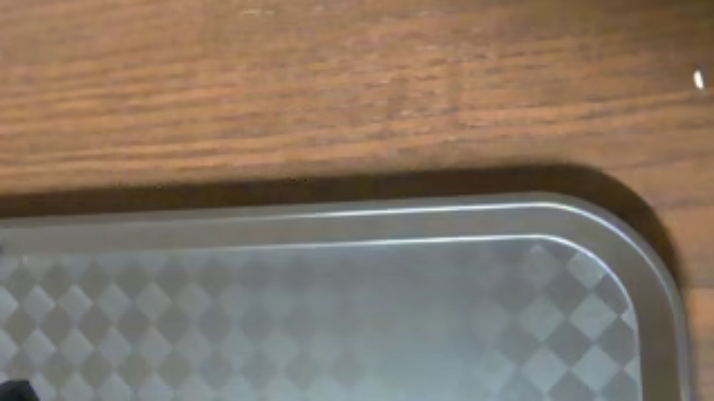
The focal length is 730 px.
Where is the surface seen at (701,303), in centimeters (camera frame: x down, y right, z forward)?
(3.5, 11.9, 24.6)

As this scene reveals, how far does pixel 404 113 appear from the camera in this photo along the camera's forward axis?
27.6cm

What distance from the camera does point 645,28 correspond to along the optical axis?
0.26m

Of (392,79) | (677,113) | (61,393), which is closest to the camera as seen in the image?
(677,113)

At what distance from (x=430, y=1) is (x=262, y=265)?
0.397 feet

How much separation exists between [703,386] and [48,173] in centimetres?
27.1

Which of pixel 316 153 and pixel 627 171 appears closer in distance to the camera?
pixel 627 171

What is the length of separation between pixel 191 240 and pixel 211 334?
0.124ft

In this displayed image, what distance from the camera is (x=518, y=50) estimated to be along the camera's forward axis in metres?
0.27

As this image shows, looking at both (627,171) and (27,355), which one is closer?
(627,171)

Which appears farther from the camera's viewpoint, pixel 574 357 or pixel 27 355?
pixel 27 355

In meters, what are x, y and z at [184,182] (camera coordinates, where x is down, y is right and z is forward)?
(-0.007, -0.070, 0.298)

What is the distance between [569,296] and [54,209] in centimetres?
21.4

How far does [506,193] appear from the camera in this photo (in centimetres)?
26.0

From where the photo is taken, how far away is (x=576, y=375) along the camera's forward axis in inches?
9.99

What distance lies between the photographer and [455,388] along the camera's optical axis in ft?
0.87

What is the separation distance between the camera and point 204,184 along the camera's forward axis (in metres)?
0.30

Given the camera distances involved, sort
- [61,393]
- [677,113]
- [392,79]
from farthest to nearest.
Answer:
[61,393] → [392,79] → [677,113]

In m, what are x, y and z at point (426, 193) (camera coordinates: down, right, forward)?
(-0.003, 0.026, 0.272)

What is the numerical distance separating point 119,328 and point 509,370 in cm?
15.6

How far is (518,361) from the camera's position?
0.851ft

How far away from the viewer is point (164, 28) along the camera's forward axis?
304mm

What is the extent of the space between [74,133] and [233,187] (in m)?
0.08
